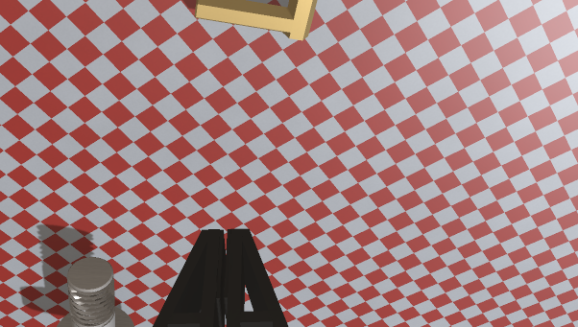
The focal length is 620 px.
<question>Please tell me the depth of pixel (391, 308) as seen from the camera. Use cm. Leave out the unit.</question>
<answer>31.9</answer>
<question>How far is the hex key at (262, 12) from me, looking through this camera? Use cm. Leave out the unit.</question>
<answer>20.5</answer>
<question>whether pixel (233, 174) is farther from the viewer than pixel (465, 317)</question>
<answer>no</answer>
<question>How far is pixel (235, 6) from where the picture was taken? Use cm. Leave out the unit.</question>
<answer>20.3</answer>
